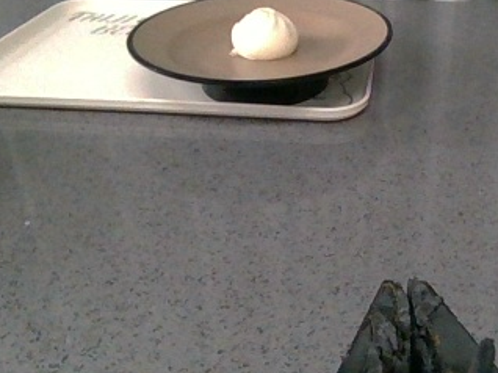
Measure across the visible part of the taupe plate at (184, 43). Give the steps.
True size ≈ 21.7 cm
Edges: (127, 41), (389, 41)
Apparent size = 389 - 127 = 262 px
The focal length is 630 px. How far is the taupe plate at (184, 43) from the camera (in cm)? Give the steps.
Distance from the camera = focal length · true size / apparent size = 630 · 21.7 / 262 = 52.2 cm
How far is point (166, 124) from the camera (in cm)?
50.0
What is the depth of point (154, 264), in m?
0.35
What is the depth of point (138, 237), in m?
0.38
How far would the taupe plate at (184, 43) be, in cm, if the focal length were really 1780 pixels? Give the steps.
Distance from the camera = focal length · true size / apparent size = 1780 · 21.7 / 262 = 147.4 cm
